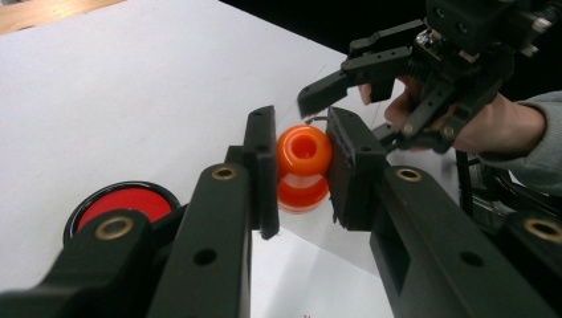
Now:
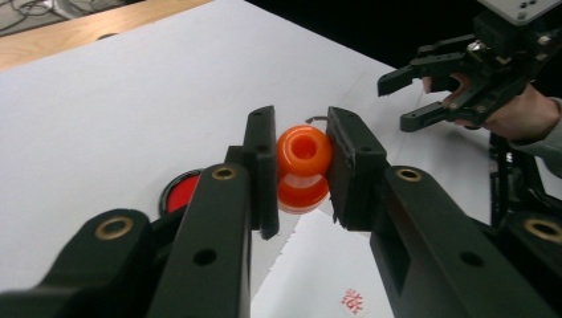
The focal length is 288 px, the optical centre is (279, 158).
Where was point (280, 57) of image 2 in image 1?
[233, 50]
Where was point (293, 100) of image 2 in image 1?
[246, 96]
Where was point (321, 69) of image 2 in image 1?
[279, 62]
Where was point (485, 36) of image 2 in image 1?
[445, 21]
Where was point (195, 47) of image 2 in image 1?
[134, 40]
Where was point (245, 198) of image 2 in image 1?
on the gripper
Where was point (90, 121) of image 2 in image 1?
out of view
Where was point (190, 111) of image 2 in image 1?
[122, 115]
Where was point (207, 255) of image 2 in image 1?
on the gripper
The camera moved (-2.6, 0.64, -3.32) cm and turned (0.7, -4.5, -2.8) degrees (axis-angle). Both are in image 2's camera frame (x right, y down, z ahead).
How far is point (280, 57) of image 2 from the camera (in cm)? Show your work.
Same point in image 1: (233, 50)
Lens distortion: small
Corrected for the turn = (233, 50) rotated by (-0.7, 4.5, 2.8) degrees = (261, 53)
Parallax in x = 261 - 280 = -19 px
Pixels from centre = 261 - 279 = -18 px
Depth = (focal length × move right - pixels from centre × move ahead) / parallax = (288 × (-2.6) - (-18) × (-3.32)) / (-19) = (-748.8 - 59.76) / (-19) = -808.56 / (-19) = 42.6 cm
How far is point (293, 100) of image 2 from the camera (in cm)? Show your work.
Same point in image 1: (246, 96)
Lens distortion: small
Corrected for the turn = (246, 96) rotated by (-0.7, 4.5, 2.8) degrees = (272, 99)
Parallax in x = 272 - 293 = -21 px
Pixels from centre = 272 - 279 = -7 px
Depth = (focal length × move right - pixels from centre × move ahead) / parallax = (288 × (-2.6) - (-7) × (-3.32)) / (-21) = (-748.8 - 23.24) / (-21) = -772.04 / (-21) = 36.8 cm
